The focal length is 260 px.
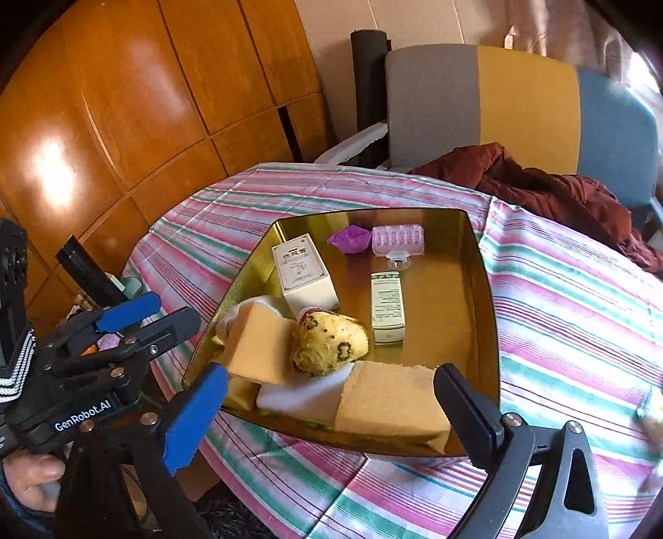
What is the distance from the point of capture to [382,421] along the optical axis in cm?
13.9

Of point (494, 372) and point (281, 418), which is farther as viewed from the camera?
point (281, 418)

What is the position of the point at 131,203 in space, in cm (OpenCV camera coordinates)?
(-67.9, -29.8, 63.9)

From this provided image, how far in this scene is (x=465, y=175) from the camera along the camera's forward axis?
0.462 metres

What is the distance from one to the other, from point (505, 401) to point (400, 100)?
40.59 inches

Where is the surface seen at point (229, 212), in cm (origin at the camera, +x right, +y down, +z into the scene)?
(-24.9, -19.2, 57.9)

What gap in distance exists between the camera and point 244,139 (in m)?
0.919

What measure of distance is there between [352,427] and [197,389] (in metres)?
0.094

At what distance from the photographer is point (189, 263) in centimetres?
46.8

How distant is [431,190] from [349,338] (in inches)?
14.26

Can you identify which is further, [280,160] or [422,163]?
[280,160]

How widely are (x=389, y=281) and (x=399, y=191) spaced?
0.258 m

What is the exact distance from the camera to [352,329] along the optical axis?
202 millimetres

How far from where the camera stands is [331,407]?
7.54 inches

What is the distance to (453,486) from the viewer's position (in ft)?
0.466

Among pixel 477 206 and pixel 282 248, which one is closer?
pixel 282 248

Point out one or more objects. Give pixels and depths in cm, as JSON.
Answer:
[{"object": "gold tin tray", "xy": [489, 332], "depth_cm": 18.7}, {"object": "pink roller", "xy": [398, 239], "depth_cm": 30.4}, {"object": "white box", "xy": [305, 274], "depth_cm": 26.9}, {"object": "purple packet", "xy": [352, 241], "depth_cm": 31.6}, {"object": "rolled yellow sock", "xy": [332, 344], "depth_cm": 19.0}, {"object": "green-and-white box", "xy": [388, 307], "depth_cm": 23.9}]

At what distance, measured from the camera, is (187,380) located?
8.42 inches
